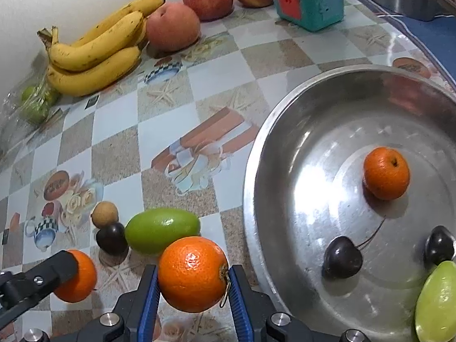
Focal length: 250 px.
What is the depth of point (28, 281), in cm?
10.8
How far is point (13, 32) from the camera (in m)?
0.31
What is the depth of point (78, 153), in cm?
29.5
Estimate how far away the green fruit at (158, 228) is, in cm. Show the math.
Real span ≈ 5.3 cm
Edge pixels: (128, 243), (191, 213)
Span in pixels = √((191 − 128)² + (243 − 213)²) = 70 px
Depth = focal length × real span / span in pixels = 250 × 5.3 / 70 = 18.9 cm
